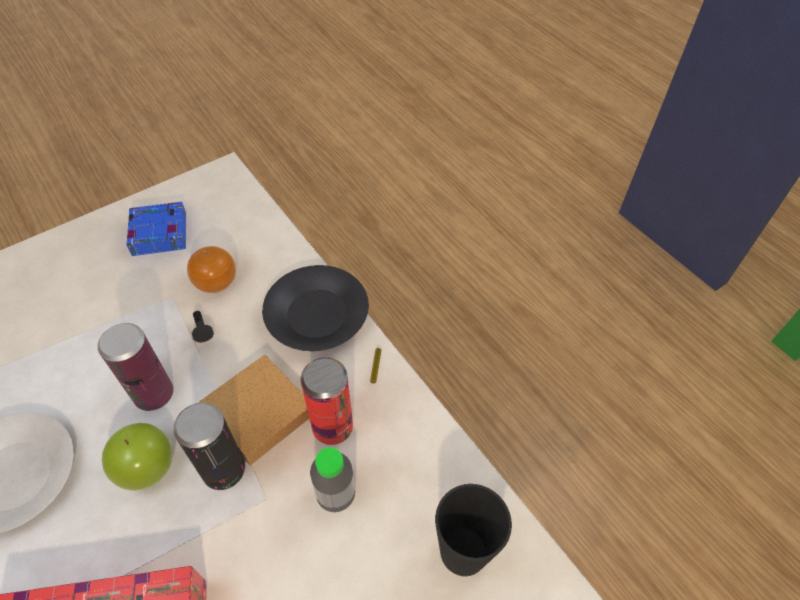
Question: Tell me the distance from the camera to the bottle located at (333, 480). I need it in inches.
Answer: 27.8 inches

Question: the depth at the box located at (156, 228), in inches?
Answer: 39.4 inches

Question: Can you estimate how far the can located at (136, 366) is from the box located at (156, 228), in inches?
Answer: 12.4 inches

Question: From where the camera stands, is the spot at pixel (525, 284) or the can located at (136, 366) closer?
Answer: the can located at (136, 366)

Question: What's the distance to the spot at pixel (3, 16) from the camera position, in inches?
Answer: 100.9 inches

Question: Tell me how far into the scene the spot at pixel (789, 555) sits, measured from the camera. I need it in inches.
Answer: 53.7 inches

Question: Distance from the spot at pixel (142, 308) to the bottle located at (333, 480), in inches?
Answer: 16.8 inches

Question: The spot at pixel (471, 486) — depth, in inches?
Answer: 26.6 inches

